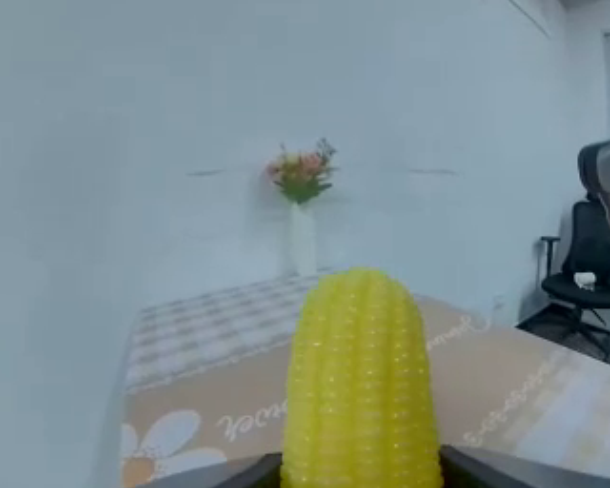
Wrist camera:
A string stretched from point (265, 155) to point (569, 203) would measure 2.24 meters.
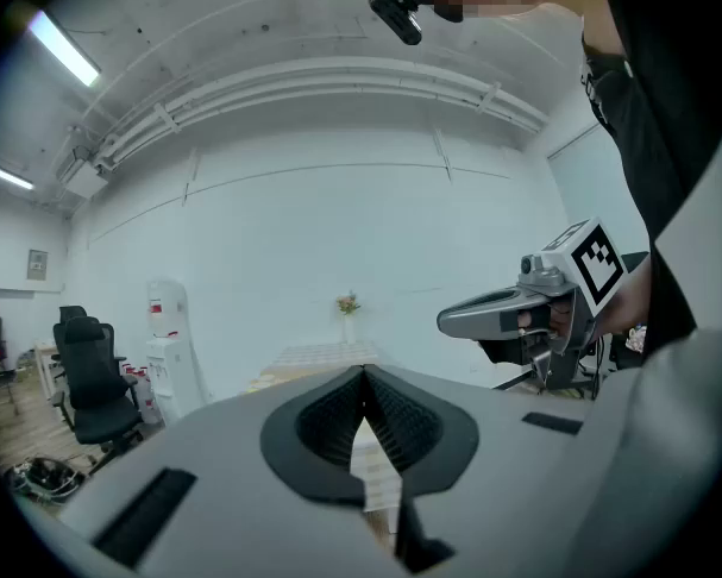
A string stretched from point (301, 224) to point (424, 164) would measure 1.21 meters.
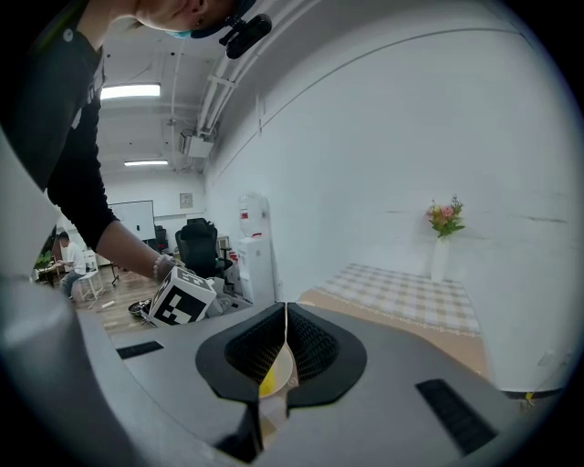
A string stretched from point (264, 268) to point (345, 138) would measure 1.37 meters.
